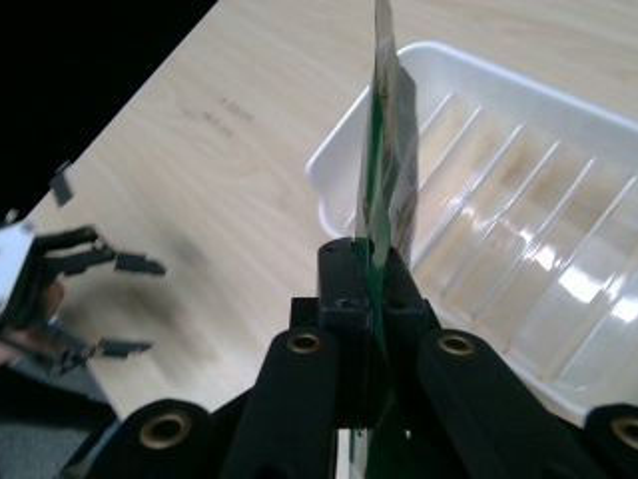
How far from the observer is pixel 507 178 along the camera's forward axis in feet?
1.100

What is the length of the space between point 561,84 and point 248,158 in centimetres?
28.0

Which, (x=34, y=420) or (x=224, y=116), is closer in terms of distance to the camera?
(x=224, y=116)

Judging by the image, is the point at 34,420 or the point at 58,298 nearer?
the point at 58,298

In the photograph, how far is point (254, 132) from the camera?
0.437 m

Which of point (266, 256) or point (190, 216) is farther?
point (190, 216)

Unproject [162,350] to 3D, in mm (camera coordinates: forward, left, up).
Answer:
(395, 144, -102)

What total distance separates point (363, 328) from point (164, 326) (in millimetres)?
364

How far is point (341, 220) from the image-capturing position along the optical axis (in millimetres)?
328

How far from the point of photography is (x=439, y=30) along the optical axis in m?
0.404

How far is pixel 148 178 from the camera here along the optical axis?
0.465 m

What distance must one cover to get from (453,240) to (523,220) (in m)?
0.052

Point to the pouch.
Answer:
(387, 150)

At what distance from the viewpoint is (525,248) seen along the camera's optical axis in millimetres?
317

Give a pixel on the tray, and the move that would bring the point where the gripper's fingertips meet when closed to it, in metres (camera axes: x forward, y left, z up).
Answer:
[527,188], offset (0.214, -0.149, 0.045)

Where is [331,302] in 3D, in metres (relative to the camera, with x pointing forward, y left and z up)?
(0.081, -0.002, -0.012)

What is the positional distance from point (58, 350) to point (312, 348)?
1.043ft

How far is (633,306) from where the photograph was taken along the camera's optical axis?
28.5 cm

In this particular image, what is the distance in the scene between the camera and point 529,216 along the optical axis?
32.2cm
